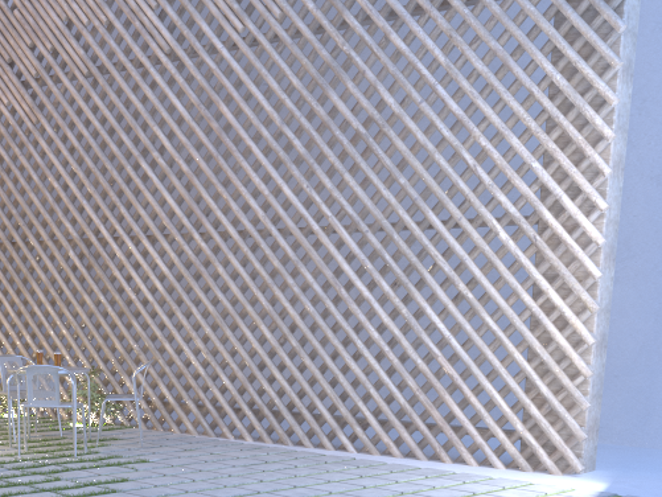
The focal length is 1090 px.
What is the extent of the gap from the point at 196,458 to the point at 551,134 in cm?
172

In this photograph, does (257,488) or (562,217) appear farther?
(562,217)

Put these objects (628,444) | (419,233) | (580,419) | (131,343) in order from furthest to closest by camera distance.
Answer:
(131,343), (628,444), (419,233), (580,419)

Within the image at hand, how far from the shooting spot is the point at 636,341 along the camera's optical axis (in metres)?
5.01

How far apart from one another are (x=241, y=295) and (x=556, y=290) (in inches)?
55.7

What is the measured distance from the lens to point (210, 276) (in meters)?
5.06

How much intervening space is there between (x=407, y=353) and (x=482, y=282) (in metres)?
0.41

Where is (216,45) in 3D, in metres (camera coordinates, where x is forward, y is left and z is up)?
(5.08, 0.51, 0.82)

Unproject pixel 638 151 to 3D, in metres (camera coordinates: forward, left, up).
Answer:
(5.10, -1.28, 0.35)

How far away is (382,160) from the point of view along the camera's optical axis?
4564 mm

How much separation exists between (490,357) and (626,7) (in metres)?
1.21

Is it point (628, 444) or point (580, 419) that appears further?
point (628, 444)

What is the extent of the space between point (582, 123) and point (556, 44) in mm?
274

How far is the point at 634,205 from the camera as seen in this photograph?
508 centimetres

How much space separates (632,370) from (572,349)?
41.5 inches

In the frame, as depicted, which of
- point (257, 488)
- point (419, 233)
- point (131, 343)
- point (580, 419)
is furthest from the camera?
point (131, 343)

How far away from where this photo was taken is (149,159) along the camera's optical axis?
23.7 feet

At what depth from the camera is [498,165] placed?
429 cm

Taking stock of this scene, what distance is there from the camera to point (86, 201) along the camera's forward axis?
5540 millimetres

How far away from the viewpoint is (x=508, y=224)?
437cm

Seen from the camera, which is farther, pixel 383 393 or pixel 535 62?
pixel 383 393

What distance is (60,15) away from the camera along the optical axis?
566 cm

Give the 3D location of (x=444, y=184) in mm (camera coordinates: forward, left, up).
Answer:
(5734, -540, 270)
